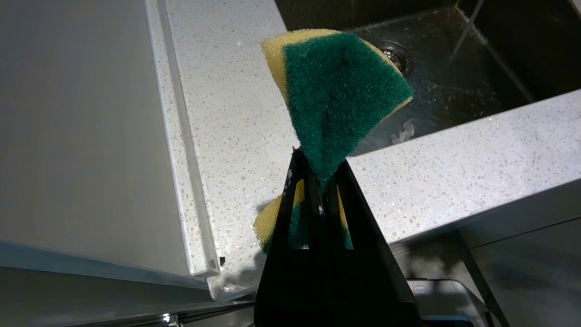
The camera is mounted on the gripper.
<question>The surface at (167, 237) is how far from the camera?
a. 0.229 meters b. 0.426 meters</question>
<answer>a.</answer>
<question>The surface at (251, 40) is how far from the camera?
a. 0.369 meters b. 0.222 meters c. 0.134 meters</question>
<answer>a.</answer>
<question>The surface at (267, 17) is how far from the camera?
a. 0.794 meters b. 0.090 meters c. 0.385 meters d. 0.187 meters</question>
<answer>c.</answer>
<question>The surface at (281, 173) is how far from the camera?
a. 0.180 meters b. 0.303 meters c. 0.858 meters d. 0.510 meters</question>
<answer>b.</answer>
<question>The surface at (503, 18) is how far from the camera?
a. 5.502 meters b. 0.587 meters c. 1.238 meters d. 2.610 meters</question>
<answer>b.</answer>
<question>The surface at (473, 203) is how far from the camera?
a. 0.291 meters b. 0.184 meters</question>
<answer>a.</answer>
